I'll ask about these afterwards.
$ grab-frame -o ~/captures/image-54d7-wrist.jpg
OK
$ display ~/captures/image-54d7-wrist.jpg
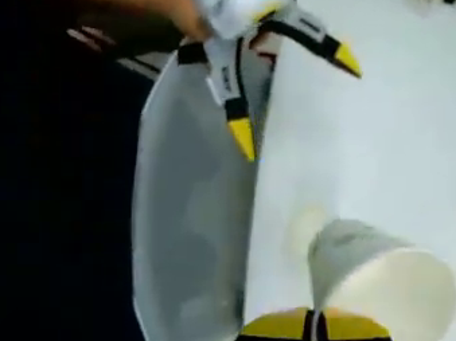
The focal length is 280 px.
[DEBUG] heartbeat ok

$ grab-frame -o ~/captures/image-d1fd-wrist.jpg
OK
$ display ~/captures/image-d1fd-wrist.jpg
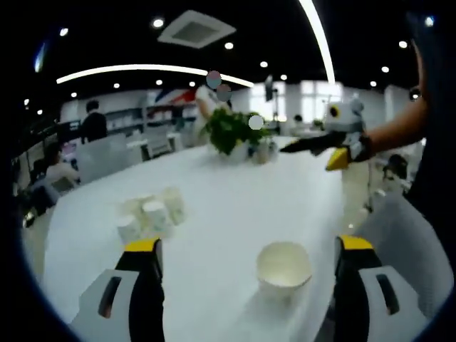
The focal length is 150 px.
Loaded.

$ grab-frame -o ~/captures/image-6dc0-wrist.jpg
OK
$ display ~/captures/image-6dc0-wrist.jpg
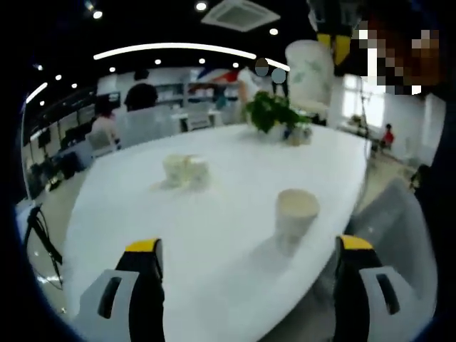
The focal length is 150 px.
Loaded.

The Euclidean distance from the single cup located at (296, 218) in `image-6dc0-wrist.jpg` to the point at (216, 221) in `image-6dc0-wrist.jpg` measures 17.3 cm.
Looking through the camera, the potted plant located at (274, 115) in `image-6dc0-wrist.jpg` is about 77.6 cm away.
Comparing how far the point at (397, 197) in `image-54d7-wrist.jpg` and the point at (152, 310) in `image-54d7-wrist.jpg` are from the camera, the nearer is the point at (152, 310) in `image-54d7-wrist.jpg`.
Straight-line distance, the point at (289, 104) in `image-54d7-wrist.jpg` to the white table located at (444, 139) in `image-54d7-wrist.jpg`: 26.7 cm.
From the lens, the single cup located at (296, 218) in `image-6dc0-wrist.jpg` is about 19.8 cm away.
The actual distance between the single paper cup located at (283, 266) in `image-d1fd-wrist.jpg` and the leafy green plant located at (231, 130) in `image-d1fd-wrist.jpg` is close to 66.3 cm.
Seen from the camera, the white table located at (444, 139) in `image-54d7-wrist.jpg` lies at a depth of 36.7 cm.
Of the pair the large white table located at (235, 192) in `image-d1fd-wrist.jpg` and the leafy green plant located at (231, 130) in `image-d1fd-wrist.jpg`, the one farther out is the leafy green plant.
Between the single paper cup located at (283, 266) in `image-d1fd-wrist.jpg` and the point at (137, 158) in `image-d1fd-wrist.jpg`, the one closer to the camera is the single paper cup located at (283, 266) in `image-d1fd-wrist.jpg`.
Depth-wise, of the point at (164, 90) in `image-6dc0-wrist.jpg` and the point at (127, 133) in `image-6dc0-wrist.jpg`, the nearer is the point at (127, 133) in `image-6dc0-wrist.jpg`.
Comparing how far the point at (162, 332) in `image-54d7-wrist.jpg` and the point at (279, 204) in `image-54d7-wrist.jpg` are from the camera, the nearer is the point at (162, 332) in `image-54d7-wrist.jpg`.
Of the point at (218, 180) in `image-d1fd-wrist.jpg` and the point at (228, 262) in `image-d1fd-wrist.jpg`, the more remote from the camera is the point at (218, 180) in `image-d1fd-wrist.jpg`.
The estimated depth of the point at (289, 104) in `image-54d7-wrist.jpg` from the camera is 43.6 cm.
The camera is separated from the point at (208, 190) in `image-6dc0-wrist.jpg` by 41.0 cm.
